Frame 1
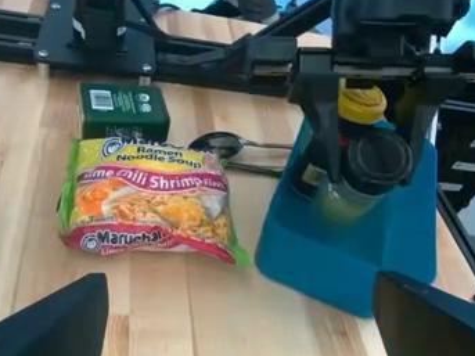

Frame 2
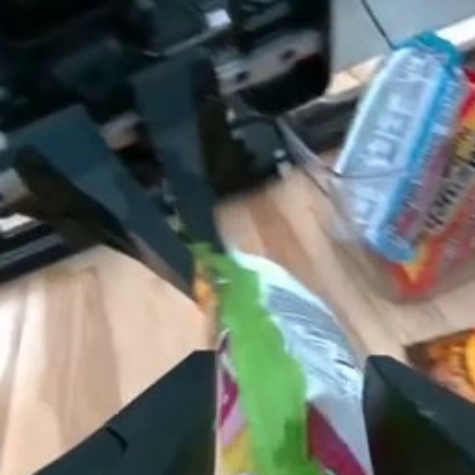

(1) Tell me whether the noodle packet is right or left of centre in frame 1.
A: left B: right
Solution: A
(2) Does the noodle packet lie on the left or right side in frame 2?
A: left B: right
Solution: B
